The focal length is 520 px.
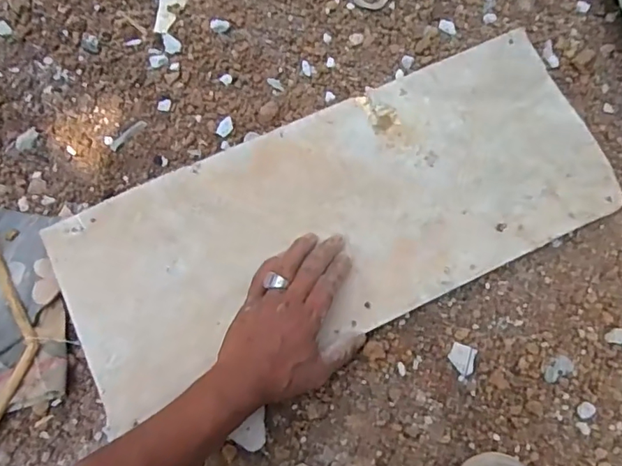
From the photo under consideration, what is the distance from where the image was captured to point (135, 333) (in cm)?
50.6

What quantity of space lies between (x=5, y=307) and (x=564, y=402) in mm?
576

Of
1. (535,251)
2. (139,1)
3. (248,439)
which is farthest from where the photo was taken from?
(139,1)

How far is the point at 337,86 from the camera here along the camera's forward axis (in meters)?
0.598

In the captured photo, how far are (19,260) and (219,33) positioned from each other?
13.15 inches

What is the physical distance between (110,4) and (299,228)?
0.361 metres

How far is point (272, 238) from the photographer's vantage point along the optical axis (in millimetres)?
527

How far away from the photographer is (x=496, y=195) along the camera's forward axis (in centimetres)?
56.0

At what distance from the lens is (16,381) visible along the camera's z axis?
1.687 ft

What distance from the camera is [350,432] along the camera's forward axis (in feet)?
1.706

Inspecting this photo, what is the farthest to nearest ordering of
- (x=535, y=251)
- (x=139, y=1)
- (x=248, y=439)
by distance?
(x=139, y=1) → (x=535, y=251) → (x=248, y=439)

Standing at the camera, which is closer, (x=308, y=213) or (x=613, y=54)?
(x=308, y=213)

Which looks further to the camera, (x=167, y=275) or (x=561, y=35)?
(x=561, y=35)

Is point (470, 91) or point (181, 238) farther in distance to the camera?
point (470, 91)

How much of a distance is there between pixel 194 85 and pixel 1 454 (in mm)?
429

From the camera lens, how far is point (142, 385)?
1.611 ft

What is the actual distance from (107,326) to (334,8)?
0.435m

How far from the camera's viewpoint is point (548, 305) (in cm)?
55.0

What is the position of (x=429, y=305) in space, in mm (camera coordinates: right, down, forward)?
(127, 78, 556)

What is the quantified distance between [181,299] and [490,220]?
1.089ft

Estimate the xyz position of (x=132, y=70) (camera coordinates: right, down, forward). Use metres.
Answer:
(-0.205, -0.186, 0.597)

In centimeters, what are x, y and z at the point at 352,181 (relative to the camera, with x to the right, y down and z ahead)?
(4.5, -5.6, 55.5)

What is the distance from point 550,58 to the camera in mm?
602
